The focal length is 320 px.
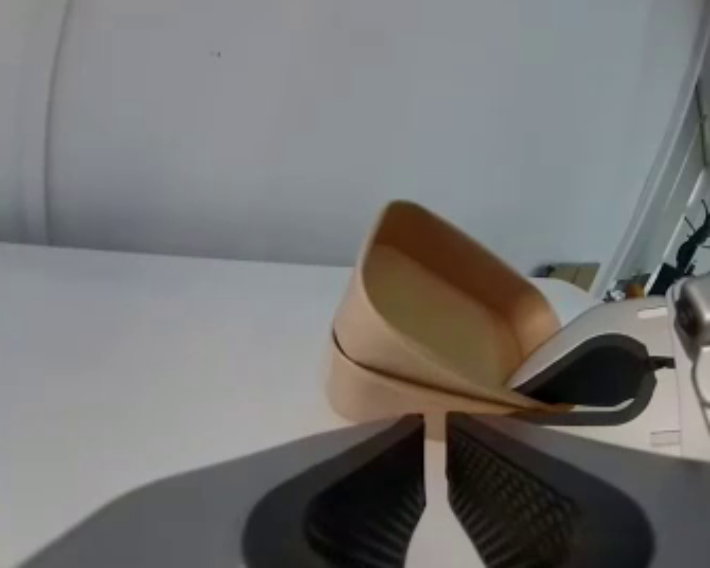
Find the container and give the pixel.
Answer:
[431, 308]

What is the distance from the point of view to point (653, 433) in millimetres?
90

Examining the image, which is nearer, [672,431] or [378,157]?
[672,431]

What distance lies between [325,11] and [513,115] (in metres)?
0.394

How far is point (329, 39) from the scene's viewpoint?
0.325 m

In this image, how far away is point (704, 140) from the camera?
2.048 metres

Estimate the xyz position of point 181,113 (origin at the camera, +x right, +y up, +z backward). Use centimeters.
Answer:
(-19.3, 17.7, -30.8)

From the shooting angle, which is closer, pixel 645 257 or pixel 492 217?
pixel 492 217

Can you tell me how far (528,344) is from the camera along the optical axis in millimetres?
224

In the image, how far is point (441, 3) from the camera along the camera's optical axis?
1.122 ft

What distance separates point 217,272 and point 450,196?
401 mm

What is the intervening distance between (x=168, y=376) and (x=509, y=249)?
0.732 metres

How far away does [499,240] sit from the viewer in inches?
26.51

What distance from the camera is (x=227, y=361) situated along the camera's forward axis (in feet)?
0.723

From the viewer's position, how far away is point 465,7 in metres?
0.356

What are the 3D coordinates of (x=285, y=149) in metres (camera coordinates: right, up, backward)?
(-0.090, 0.163, -0.378)

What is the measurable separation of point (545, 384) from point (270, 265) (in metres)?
0.294

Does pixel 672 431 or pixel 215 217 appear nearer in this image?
pixel 672 431
